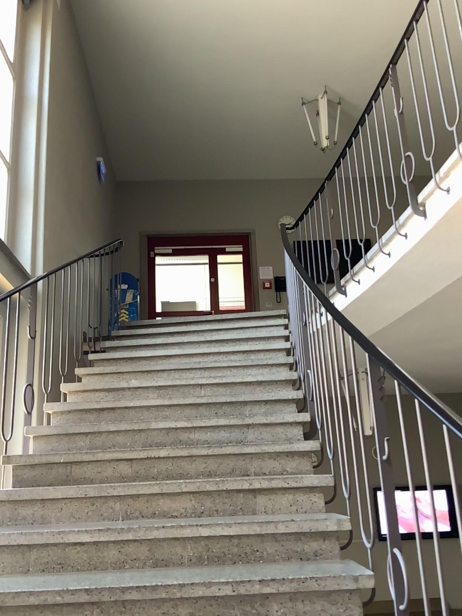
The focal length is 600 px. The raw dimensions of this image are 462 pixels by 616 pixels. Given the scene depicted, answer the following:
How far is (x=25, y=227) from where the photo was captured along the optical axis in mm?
4647

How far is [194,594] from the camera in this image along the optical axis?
2.01 metres

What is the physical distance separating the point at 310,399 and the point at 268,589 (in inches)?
60.2

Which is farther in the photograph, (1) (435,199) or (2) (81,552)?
(1) (435,199)

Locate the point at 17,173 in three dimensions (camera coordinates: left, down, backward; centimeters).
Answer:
(167, -104, -465)

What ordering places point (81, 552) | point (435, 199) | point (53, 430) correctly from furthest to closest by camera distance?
point (53, 430), point (435, 199), point (81, 552)

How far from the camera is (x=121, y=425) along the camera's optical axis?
11.7 feet

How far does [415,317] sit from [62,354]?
2675mm

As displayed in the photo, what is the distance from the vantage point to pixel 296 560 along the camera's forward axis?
227cm

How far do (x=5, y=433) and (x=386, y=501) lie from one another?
198 centimetres

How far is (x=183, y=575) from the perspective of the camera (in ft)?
6.90

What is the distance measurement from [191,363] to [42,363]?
1133 mm

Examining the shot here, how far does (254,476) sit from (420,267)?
182cm

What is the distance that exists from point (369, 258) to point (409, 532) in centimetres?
263

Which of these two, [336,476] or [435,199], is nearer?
[336,476]

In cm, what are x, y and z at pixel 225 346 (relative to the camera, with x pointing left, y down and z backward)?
(4, 30, -472)

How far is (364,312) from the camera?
15.7 feet

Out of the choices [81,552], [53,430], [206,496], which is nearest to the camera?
[81,552]

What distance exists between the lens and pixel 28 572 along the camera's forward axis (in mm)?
2288

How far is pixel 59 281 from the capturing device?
424 cm

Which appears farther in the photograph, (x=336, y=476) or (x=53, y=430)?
(x=53, y=430)

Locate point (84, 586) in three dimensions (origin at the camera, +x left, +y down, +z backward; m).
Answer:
(0.50, 0.94, -2.01)

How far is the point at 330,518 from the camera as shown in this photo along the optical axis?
240 cm
